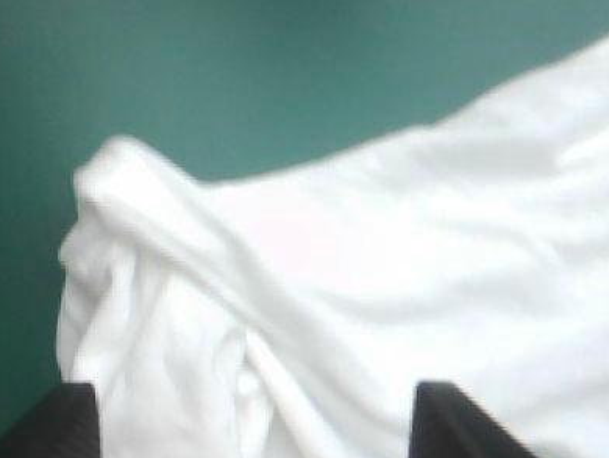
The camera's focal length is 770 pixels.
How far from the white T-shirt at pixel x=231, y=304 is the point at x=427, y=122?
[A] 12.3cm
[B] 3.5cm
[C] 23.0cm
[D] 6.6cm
[A] 12.3cm
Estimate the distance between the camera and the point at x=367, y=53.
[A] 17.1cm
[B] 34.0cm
[B] 34.0cm
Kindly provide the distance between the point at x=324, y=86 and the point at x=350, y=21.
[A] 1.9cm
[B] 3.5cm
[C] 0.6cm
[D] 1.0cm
[B] 3.5cm
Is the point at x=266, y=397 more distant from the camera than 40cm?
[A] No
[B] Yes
[A] No
